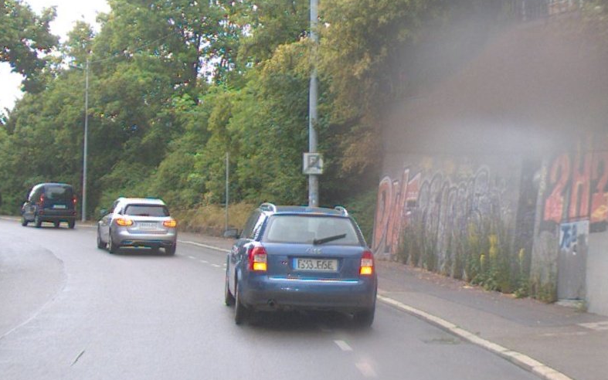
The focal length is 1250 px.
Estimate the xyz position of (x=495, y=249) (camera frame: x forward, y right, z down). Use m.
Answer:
(20.78, 3.22, 0.95)

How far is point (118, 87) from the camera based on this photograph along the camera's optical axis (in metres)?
62.4

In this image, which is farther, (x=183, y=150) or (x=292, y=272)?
(x=183, y=150)

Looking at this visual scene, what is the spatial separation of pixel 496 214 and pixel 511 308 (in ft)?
11.1

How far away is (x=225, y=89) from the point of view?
54.9 meters

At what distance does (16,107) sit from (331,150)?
154ft

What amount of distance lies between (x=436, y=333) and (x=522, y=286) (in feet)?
17.6

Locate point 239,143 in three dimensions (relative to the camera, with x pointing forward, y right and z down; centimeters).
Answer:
(4919, -251, -175)

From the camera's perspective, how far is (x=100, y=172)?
2872 inches

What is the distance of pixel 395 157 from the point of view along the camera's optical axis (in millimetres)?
29999

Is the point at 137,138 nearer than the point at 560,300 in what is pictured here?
No

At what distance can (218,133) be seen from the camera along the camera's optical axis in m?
49.0

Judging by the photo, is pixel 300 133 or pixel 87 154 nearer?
pixel 300 133

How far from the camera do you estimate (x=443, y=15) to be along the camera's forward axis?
1171 inches

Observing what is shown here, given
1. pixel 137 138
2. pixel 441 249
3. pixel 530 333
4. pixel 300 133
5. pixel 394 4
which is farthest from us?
pixel 137 138

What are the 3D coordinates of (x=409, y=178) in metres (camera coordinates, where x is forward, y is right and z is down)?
(28.53, 2.43, -0.26)

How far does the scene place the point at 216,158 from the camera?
51.6m

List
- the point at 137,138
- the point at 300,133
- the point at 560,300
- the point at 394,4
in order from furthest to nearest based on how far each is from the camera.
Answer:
1. the point at 137,138
2. the point at 300,133
3. the point at 394,4
4. the point at 560,300

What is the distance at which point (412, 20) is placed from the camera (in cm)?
3034

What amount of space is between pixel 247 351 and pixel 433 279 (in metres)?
11.5

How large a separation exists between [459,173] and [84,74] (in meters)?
49.5

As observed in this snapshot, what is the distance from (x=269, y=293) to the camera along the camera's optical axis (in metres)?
14.3

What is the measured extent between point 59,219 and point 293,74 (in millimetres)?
19805
